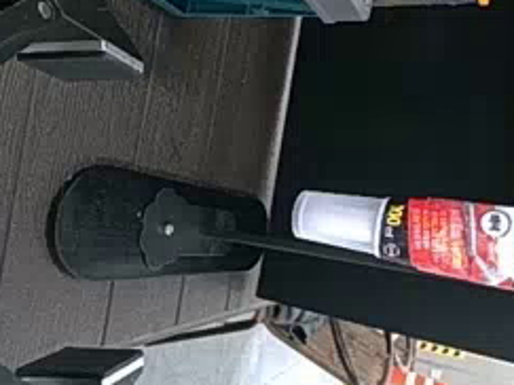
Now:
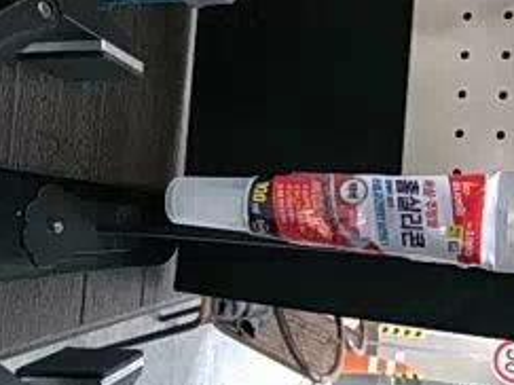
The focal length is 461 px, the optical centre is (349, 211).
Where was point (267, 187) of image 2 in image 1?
[402, 210]
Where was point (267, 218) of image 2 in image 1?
[399, 243]
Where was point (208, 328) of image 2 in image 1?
[258, 329]
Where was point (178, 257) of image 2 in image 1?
[262, 264]
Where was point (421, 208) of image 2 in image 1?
out of view
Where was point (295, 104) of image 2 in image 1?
[395, 121]
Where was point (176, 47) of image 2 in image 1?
[279, 57]
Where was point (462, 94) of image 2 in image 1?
out of view
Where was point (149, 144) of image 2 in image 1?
[247, 151]
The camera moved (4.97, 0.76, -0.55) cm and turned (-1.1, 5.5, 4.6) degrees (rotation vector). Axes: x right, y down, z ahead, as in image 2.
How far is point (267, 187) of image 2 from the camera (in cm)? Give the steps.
Match in image 1: (402, 210)
Lens distortion: small
Without the rotation = (402, 210) rotated by (1.1, -5.5, -4.6) degrees = (357, 199)
Disparity in x = 357 - 267 = 90 px
Pixels from centre = 357 - 349 = 8 px
Depth = (focal length · move right - pixels from centre · move ahead) / disparity = (461 · 4.97 - 8 · (-0.55)) / 90 = (2291.17 - (-4.4)) / 90 = 2295.57 / 90 = 25.5 cm
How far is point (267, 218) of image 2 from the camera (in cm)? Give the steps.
Match in image 1: (399, 243)
Lens distortion: small
Without the rotation = (399, 243) rotated by (1.1, -5.5, -4.6) degrees = (357, 232)
Disparity in x = 357 - 267 = 90 px
Pixels from centre = 357 - 349 = 8 px
Depth = (focal length · move right - pixels from centre · move ahead) / disparity = (461 · 4.97 - 8 · (-0.55)) / 90 = (2291.17 - (-4.4)) / 90 = 2295.57 / 90 = 25.5 cm
